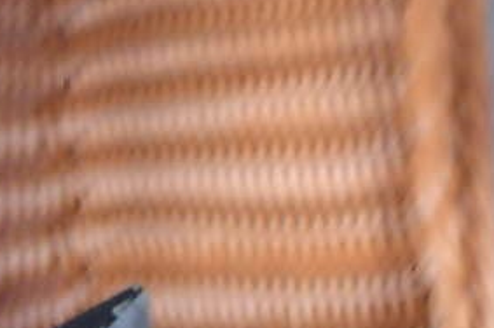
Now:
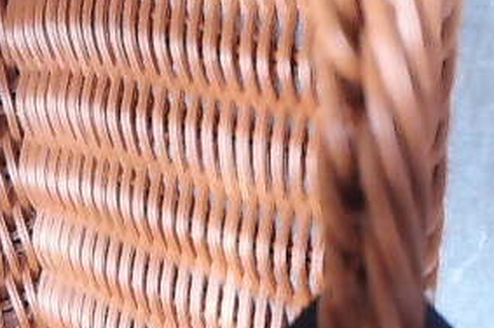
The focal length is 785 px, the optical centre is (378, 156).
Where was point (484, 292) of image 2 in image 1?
hidden
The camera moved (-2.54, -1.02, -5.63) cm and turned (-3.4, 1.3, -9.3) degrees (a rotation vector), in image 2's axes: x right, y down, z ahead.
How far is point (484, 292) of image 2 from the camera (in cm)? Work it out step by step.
In image 1: hidden, so can't triangulate
Estimated depth: about 31.2 cm
